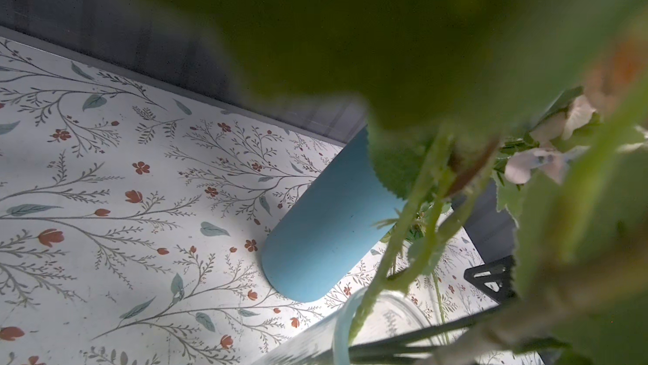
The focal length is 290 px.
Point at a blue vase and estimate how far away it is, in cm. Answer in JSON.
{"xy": [327, 232], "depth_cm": 27.7}
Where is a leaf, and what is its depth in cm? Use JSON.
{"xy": [4, 128], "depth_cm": 26.8}
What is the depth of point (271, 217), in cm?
40.2
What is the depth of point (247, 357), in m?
0.283
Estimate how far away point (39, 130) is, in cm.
28.4
